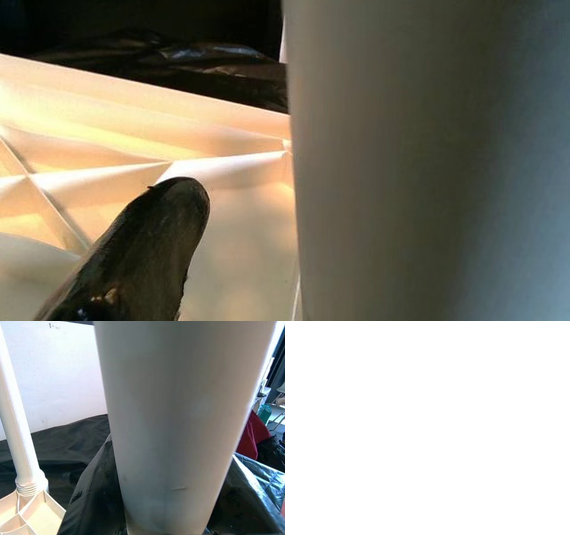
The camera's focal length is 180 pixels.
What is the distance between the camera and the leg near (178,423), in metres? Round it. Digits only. 0.05
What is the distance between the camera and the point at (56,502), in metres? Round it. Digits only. 0.33
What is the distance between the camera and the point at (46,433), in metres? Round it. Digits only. 0.61
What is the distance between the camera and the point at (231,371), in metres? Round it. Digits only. 0.05
